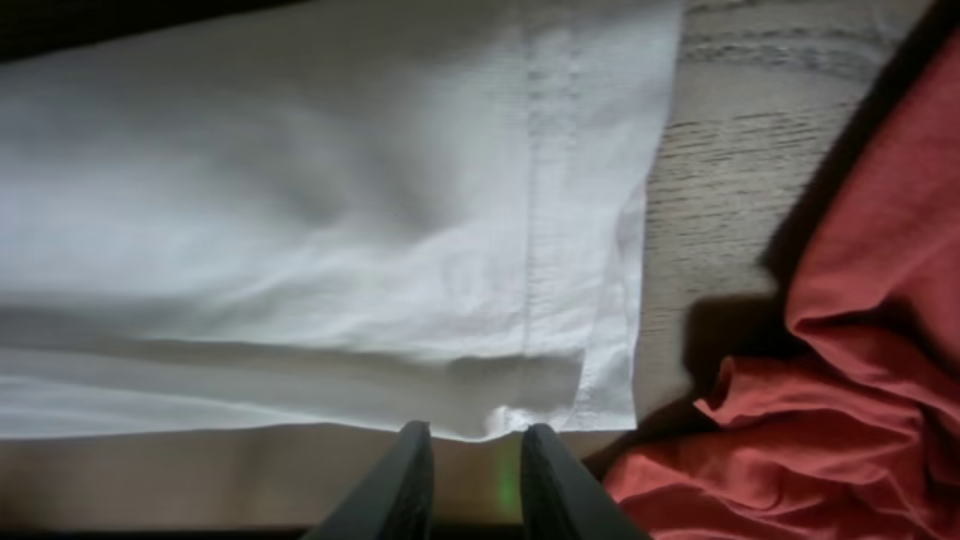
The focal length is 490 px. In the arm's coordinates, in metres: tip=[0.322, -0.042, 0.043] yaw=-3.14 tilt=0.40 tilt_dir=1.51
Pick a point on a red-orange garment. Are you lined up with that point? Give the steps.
Red-orange garment: at (828, 464)
Spot straight below the gripper: (481, 267)
Offset right in the image ≈ 0.121 m
Offset up in the image ≈ -0.073 m
Image right, in the arm's axes = (cos(yaw), sin(yaw)) = (cos(-3.14), sin(-3.14)) = (-1.000, -0.002)
Image up, in the arm's axes = (-sin(yaw), cos(yaw)) = (0.002, -1.000)
Move = offset right × image right + offset up × image up = 0.121 × (-1.000, -0.002) + (-0.073) × (0.002, -1.000) = (-0.121, 0.073) m
New position = tip + move = (0.322, -0.042) + (-0.121, 0.073) = (0.201, 0.031) m
Distance to move = √((-0.121)² + 0.073²) = 0.141 m
Lined up (within 0.02 m)? 0.141 ≥ 0.02, so no
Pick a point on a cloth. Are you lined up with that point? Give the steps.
Cloth: at (321, 182)
Spot straight below the gripper: (481, 267)
Offset right in the image ≈ -0.036 m
Offset up in the image ≈ 0.026 m
Image right, in the arm's axes = (cos(yaw), sin(yaw)) = (cos(-3.14), sin(-3.14)) = (-1.000, -0.002)
Image up, in the arm's axes = (-sin(yaw), cos(yaw)) = (0.002, -1.000)
Move = offset right × image right + offset up × image up = -0.036 × (-1.000, -0.002) + 0.026 × (0.002, -1.000) = (0.036, -0.026) m
New position = tip + move = (0.322, -0.042) + (0.036, -0.026) = (0.358, -0.068) m
Distance to move = √(0.036² + (-0.026)²) = 0.044 m
Lined up (within 0.02 m)? 0.044 ≥ 0.02, so no
